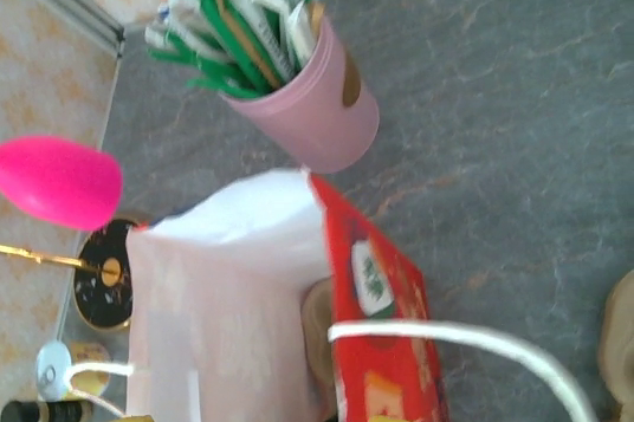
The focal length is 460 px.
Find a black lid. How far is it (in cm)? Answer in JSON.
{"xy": [20, 416], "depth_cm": 53.3}
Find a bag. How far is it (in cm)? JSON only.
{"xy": [225, 271], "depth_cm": 31.8}
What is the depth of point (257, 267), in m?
0.353
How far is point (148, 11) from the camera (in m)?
0.713
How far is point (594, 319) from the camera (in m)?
0.358
